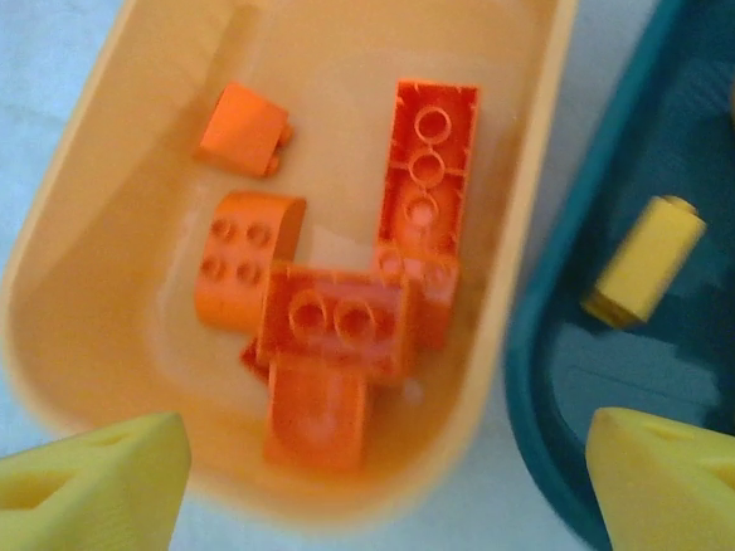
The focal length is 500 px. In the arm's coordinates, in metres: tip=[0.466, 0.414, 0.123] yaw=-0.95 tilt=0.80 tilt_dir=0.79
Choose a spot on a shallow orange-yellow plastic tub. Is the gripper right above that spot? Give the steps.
Shallow orange-yellow plastic tub: at (58, 262)
Where the gripper would land: (416, 430)
Offset right in the image ≈ -0.130 m
Offset up in the image ≈ 0.057 m
Image right, in the arm's axes = (cos(yaw), sin(yaw)) = (cos(-0.95), sin(-0.95)) = (0.582, -0.813)
Image up, in the arm's axes = (-sin(yaw), cos(yaw)) = (0.813, 0.582)
Move = offset right · image right + offset up · image up = -0.130 · (0.582, -0.813) + 0.057 · (0.813, 0.582) = (-0.029, 0.139) m
New position = tip + move = (0.466, 0.414) + (-0.029, 0.139) = (0.437, 0.553) m
Length of the move = √((-0.029)² + 0.139²) = 0.142 m
Lined up (within 0.02 m)? 0.142 ≥ 0.02, so no
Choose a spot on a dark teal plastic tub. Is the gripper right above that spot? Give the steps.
Dark teal plastic tub: at (549, 362)
Where the gripper would land: (416, 430)
Offset right in the image ≈ 0.044 m
Offset up in the image ≈ 0.022 m
Image right, in the arm's axes = (cos(yaw), sin(yaw)) = (cos(-0.95), sin(-0.95)) = (0.582, -0.813)
Image up, in the arm's axes = (-sin(yaw), cos(yaw)) = (0.813, 0.582)
Move = offset right · image right + offset up · image up = 0.044 · (0.582, -0.813) + 0.022 · (0.813, 0.582) = (0.043, -0.023) m
New position = tip + move = (0.466, 0.414) + (0.043, -0.023) = (0.509, 0.391) m
Length of the move = √(0.043² + (-0.023)²) = 0.049 m
Lined up (within 0.02 m)? 0.049 ≥ 0.02, so no
